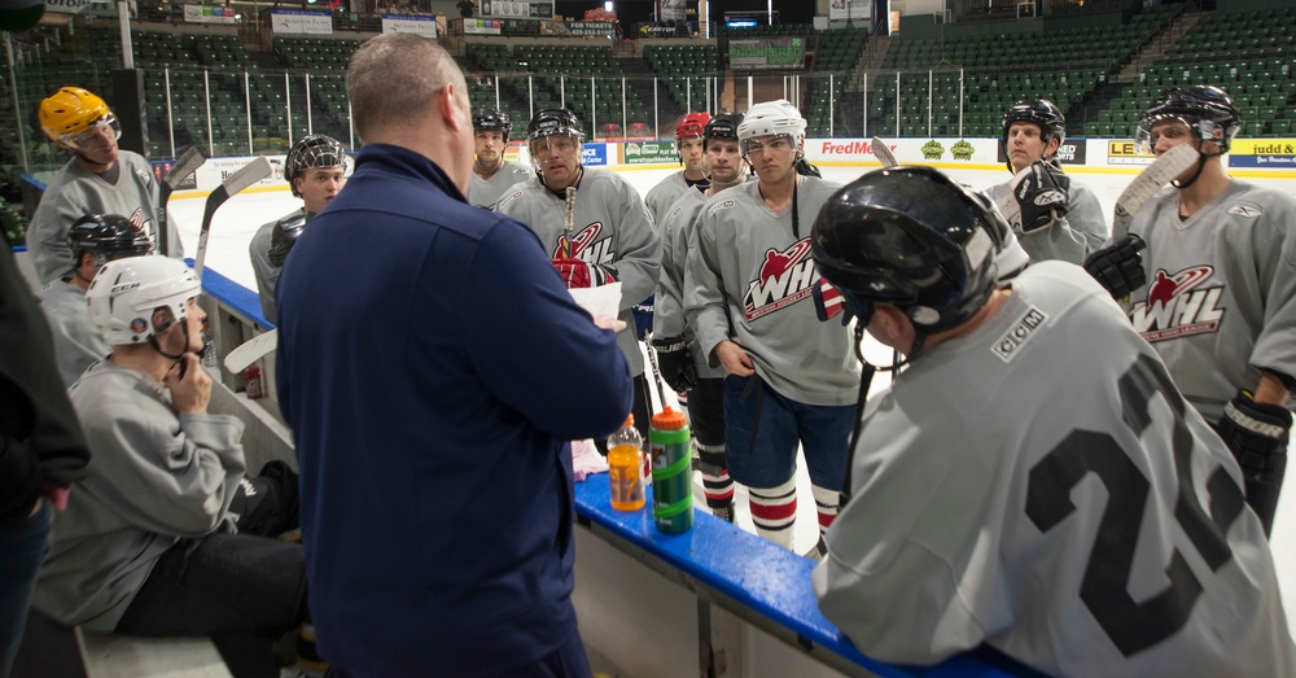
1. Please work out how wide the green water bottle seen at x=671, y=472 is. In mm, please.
78 millimeters
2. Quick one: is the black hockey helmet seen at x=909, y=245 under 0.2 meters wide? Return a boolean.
false
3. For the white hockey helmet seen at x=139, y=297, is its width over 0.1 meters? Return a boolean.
true
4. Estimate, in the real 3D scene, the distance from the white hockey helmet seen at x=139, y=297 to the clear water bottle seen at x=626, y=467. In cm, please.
117.5 centimeters
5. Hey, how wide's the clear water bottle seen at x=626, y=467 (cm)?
7.2 centimeters
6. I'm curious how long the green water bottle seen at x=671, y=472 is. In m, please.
0.245 meters
